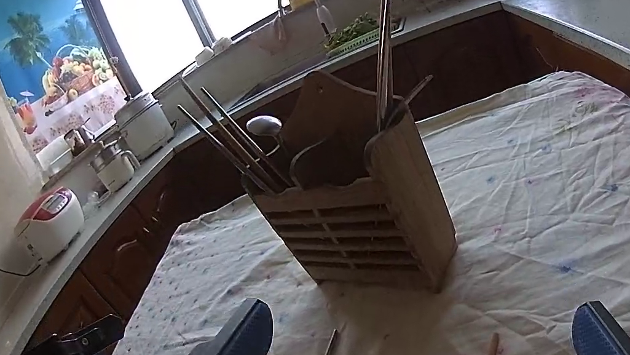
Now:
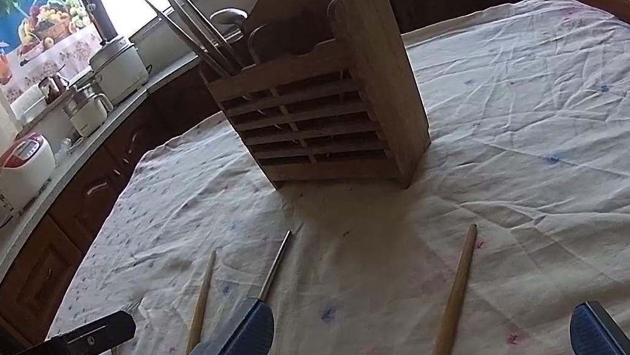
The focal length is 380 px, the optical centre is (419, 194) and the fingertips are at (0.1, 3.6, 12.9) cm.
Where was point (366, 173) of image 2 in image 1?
[401, 281]
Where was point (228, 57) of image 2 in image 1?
[270, 173]
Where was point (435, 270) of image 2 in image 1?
out of view
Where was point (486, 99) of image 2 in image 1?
[506, 201]
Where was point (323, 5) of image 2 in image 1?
[359, 143]
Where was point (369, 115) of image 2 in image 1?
[404, 240]
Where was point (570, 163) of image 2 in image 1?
[580, 271]
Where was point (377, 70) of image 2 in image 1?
[408, 199]
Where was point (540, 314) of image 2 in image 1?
out of view
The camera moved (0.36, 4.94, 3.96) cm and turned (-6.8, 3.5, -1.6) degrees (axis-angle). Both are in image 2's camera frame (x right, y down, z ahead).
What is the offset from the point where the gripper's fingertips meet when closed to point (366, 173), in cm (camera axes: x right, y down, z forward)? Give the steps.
Match in image 1: (401, 281)
Lens distortion: small
With the camera's turn undone = (401, 281) rotated by (6.8, -3.5, 1.6) degrees = (376, 234)
Parallax in y = 234 - 173 = 61 px
Pixels from centre = 234 - 194 = 40 px
Depth = (focal length × move down - pixels from centre × move ahead) / parallax = (380 × 4.94 - 40 × 3.96) / 61 = (1877.2 - 158.4) / 61 = 1718.8 / 61 = 28.2 cm
Right of the camera = (x - centre x) × depth / focal length = (366 - 419) × 28.2 / 380 = -3.9 cm
Down from the camera = (y - centre y) × depth / focal length = (173 - 194) × 28.2 / 380 = -1.6 cm
Offset = (right, down, depth) - fingertips = (-3.9, -1.6, 28.2) - (0.1, 3.6, 12.9) = (-4.0, -5.2, 15.3) cm
Would closing now pinch that exact spot? no
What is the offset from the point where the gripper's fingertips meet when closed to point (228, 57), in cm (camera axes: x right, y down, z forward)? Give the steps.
Match in image 1: (270, 173)
Lens distortion: too large to triangulate
Depth by eye ≈ 27.1 cm
Right of the camera ≈ -15.8 cm
Down from the camera ≈ -11.4 cm
Offset = (right, down, depth) - fingertips = (-15.8, -11.4, 27.1) - (0.1, 3.6, 12.9) = (-15.9, -15.0, 14.2) cm
Would closing now pinch that exact spot? no
